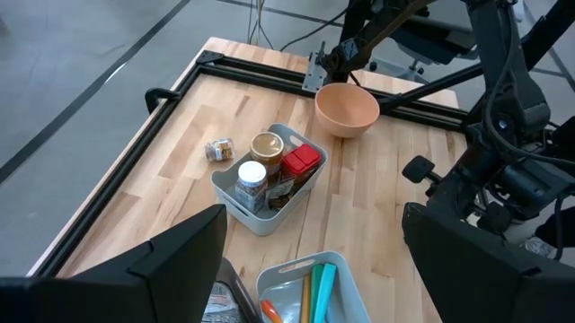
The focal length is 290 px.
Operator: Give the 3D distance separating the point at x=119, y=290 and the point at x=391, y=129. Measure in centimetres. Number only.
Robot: 75.5
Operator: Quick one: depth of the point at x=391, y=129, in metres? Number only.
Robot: 0.740
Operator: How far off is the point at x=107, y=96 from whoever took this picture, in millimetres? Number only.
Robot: 1868
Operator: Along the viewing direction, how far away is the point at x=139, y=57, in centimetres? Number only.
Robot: 214.0
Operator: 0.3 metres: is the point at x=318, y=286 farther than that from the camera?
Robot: Yes
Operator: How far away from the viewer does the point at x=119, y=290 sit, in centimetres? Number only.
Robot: 5.1
